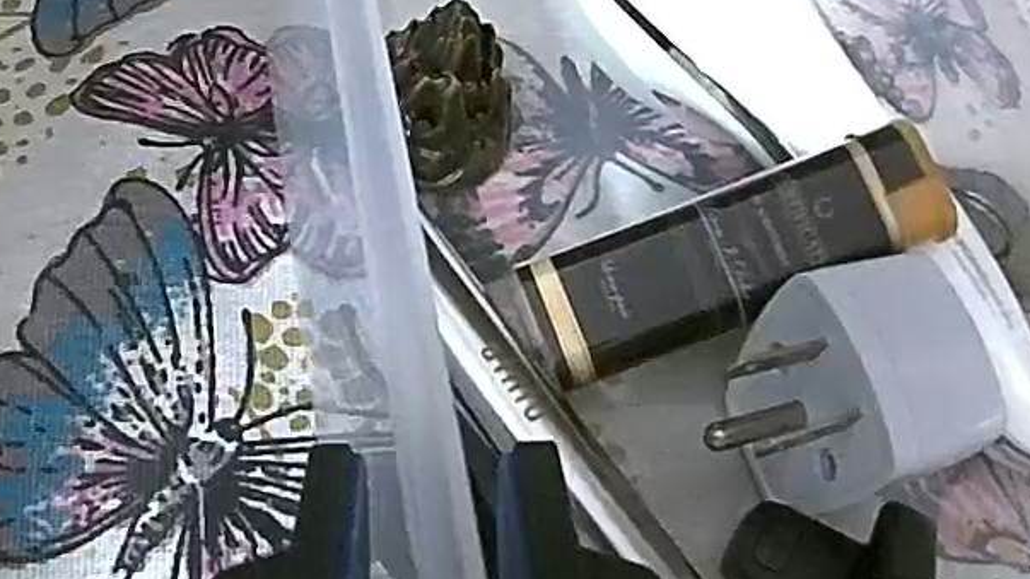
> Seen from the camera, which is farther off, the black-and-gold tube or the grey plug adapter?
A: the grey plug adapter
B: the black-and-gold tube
B: the black-and-gold tube
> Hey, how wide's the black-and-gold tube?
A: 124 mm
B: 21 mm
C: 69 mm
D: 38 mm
B: 21 mm
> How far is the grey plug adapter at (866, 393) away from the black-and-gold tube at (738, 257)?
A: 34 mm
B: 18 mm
A: 34 mm
